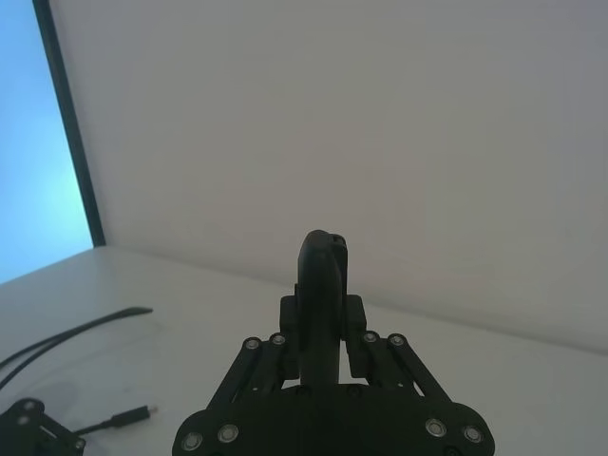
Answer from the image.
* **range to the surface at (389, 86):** 41 centimeters
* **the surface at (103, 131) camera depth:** 64 centimeters
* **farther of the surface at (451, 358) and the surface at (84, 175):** the surface at (84, 175)
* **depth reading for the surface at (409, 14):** 38 centimeters
